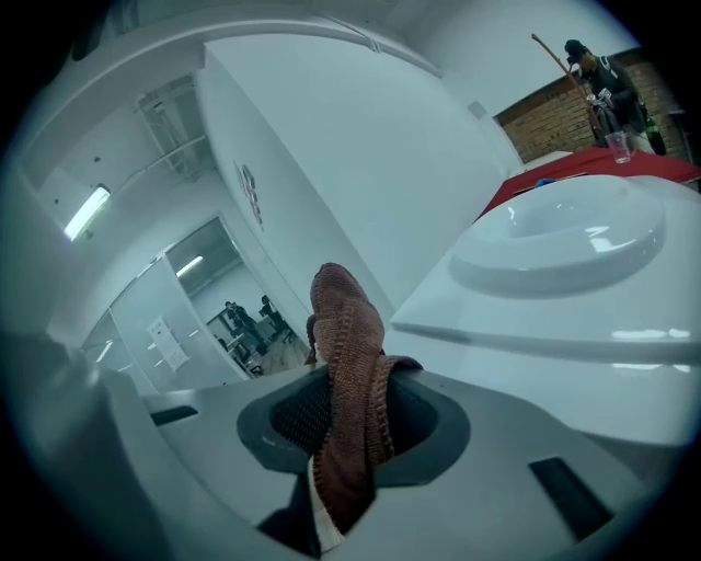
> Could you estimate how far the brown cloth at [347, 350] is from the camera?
Roughly 9.0 centimetres.
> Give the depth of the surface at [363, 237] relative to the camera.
Roughly 32.4 centimetres.
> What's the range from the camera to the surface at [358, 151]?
Roughly 34.5 centimetres.
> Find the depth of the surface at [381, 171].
Roughly 36.7 centimetres.
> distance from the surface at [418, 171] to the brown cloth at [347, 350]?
Roughly 54.9 centimetres.
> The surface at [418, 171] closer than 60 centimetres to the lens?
Yes.
